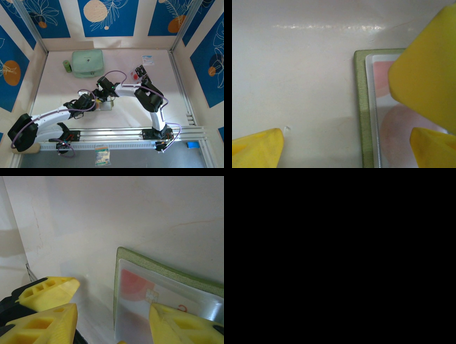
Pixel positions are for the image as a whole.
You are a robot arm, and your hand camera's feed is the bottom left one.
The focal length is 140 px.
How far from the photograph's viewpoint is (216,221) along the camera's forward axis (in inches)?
2.52

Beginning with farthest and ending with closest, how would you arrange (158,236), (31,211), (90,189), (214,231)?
(31,211), (90,189), (158,236), (214,231)

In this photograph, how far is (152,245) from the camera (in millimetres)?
93

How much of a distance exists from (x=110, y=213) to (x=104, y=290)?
8.5cm

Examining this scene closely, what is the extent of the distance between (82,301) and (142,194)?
0.180 meters

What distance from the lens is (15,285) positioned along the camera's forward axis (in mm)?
510

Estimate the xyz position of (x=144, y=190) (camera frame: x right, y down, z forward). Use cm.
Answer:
(2.0, -4.3, 8.5)

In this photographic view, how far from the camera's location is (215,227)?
2.56 inches

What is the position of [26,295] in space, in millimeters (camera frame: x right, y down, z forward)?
(-94, 39, 150)

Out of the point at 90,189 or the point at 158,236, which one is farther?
the point at 90,189

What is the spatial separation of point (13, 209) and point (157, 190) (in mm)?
429

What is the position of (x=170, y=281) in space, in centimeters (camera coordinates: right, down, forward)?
(3.5, 1.3, 8.2)

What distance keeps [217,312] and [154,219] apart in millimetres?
60

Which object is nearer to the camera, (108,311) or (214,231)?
(214,231)

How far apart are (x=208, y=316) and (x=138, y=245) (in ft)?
0.192

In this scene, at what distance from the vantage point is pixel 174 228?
7.9 centimetres

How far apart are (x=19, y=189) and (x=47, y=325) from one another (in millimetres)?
315

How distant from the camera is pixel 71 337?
0.084m

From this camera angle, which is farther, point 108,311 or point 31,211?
point 31,211

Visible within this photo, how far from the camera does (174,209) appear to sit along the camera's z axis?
76mm

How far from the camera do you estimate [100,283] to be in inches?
6.22

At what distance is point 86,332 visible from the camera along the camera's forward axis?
0.815 ft

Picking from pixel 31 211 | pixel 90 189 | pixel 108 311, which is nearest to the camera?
pixel 90 189
